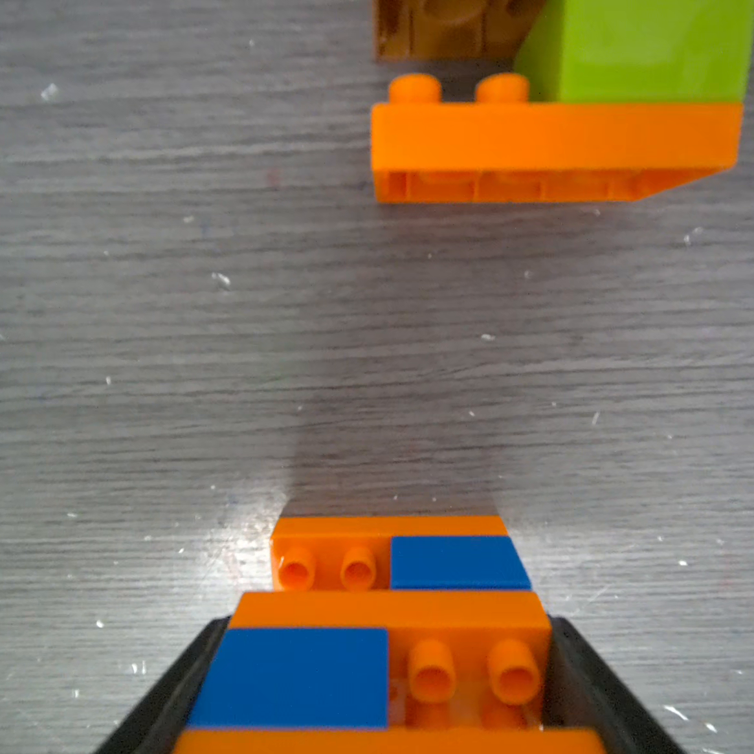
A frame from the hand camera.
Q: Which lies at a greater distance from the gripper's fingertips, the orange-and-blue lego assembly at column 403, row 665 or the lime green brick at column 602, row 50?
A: the lime green brick
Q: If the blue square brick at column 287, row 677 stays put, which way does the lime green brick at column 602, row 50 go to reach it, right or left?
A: left
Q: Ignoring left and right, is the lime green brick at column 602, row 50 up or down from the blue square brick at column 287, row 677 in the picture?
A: up
